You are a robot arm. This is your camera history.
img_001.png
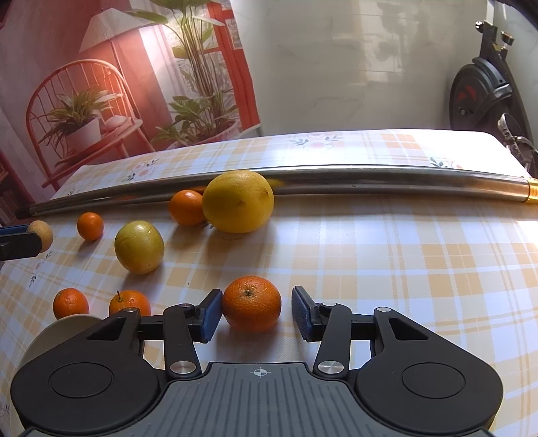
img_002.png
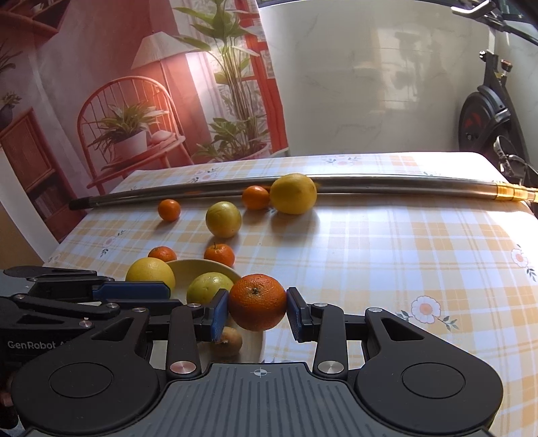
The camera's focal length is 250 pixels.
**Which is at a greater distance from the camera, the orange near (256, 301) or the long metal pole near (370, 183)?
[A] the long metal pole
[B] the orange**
[A]

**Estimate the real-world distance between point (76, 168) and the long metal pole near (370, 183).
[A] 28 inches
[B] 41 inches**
[B]

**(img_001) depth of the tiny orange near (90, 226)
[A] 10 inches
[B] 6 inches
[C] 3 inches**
[A]

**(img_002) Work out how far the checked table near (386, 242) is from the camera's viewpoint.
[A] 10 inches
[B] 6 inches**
[A]

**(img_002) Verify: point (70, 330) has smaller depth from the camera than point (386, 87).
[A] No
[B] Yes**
[B]

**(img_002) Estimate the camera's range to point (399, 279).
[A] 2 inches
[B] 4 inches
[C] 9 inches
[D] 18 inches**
[C]

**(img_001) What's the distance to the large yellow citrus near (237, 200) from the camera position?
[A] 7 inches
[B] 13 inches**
[A]

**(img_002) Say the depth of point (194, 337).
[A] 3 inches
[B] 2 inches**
[A]

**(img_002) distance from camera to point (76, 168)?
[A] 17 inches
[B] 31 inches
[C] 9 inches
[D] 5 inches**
[B]

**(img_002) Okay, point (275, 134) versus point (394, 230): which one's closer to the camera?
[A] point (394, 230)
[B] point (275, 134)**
[A]

